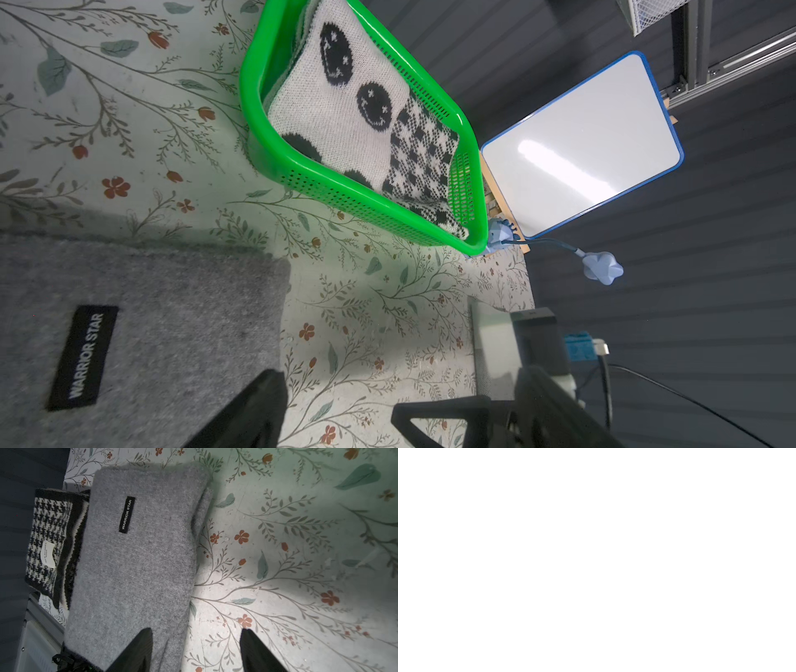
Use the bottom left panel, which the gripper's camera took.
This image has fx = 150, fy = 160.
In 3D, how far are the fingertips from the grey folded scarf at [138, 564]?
~5.3 in.
